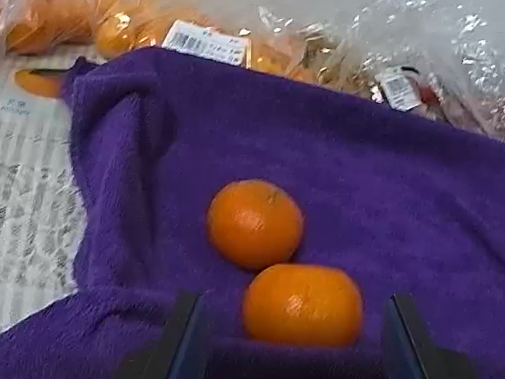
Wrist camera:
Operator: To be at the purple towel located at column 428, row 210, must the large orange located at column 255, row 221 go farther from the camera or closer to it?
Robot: Farther.
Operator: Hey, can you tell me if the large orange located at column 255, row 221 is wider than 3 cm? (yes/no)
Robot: Yes.
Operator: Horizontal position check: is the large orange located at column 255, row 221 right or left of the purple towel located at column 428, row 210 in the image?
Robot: Left.
